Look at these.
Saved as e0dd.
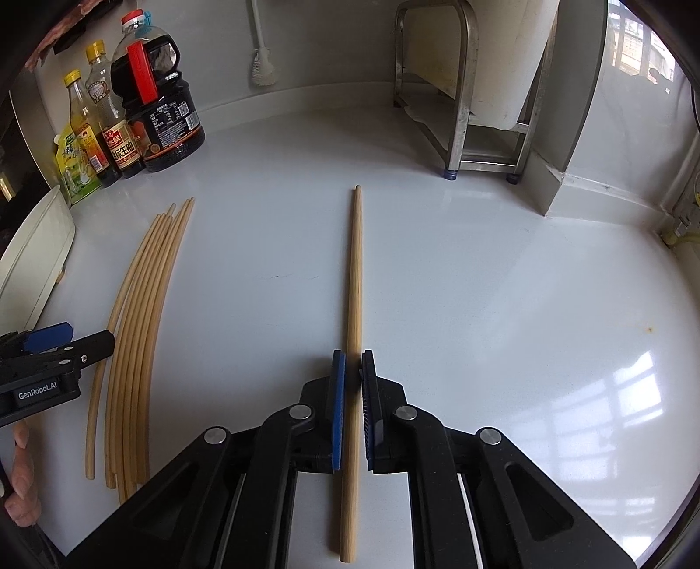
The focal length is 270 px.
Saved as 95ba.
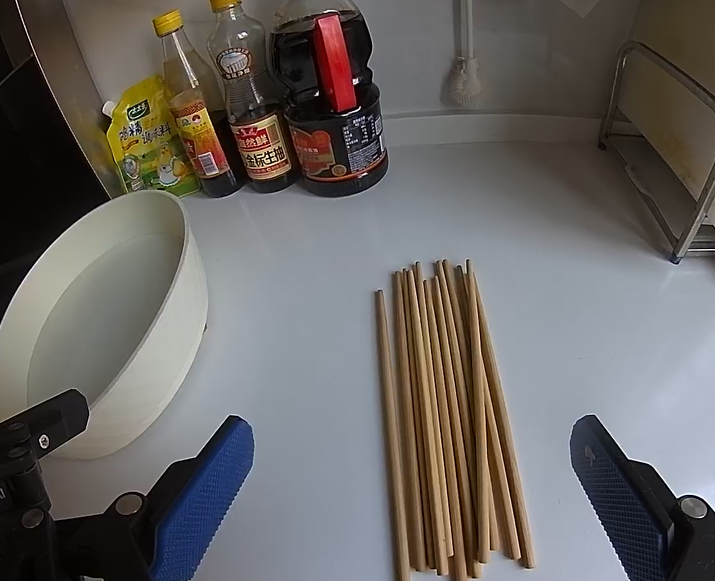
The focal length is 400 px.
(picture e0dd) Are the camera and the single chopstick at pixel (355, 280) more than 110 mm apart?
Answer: yep
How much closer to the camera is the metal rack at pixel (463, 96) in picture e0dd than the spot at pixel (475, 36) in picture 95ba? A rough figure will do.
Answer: 218 mm
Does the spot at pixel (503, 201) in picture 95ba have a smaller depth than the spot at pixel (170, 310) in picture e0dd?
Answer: nope
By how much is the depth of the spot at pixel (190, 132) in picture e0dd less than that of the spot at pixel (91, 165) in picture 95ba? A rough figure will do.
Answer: 159 mm
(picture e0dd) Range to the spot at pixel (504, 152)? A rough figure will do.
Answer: 199 mm
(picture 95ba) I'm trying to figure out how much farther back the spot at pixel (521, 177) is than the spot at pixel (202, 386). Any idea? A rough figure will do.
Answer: 96 mm
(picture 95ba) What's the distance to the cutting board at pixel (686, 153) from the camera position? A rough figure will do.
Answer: 256 mm
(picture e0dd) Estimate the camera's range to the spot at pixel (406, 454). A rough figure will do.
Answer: 66 mm
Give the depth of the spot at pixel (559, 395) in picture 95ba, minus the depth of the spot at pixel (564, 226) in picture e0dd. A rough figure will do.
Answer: 69 mm
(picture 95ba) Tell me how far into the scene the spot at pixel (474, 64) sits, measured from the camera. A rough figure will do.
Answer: 377 mm
